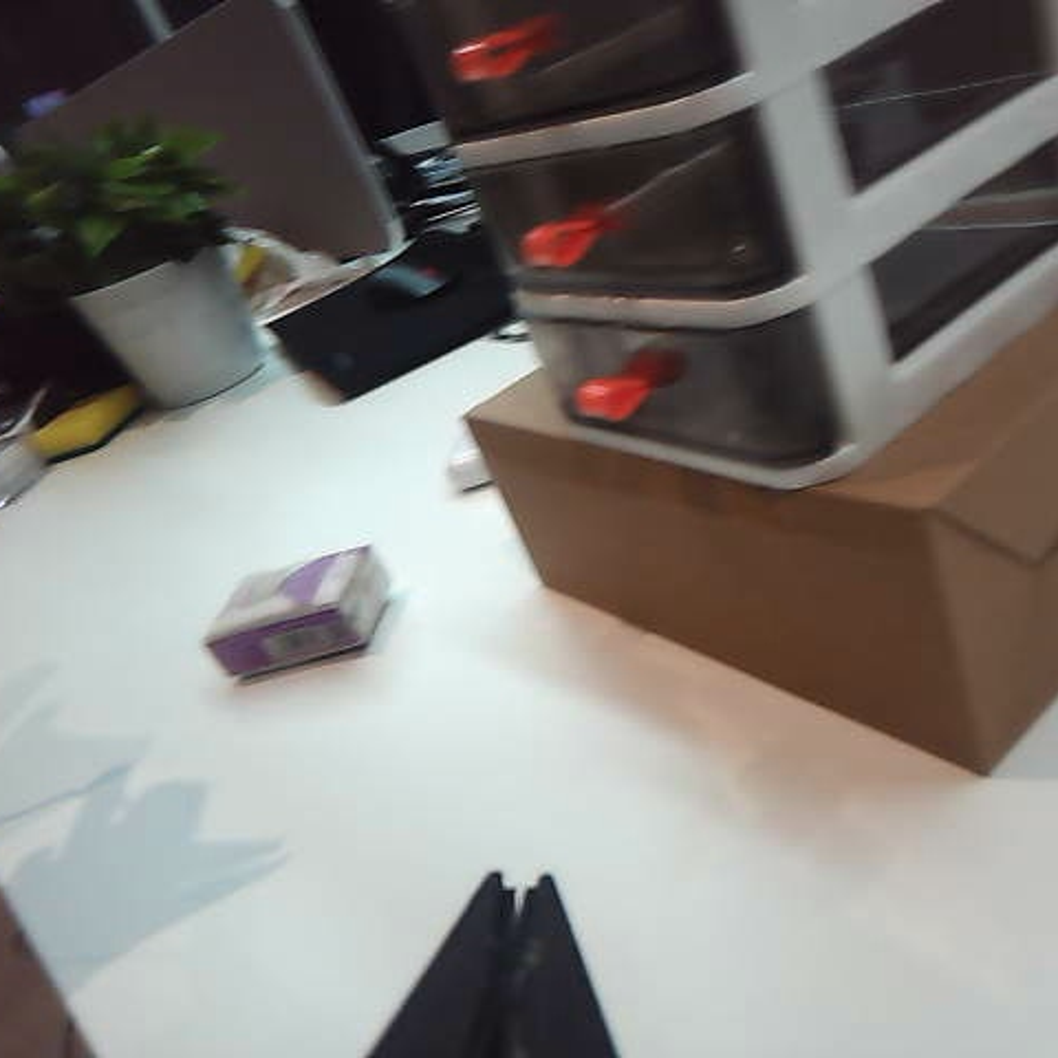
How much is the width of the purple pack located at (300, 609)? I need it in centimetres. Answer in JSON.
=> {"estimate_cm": 5.2}
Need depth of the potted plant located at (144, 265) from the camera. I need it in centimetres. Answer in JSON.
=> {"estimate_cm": 93.5}
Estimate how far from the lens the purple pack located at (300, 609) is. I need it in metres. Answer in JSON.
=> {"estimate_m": 0.464}
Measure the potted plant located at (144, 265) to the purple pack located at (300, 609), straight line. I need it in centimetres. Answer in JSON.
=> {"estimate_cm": 62.1}
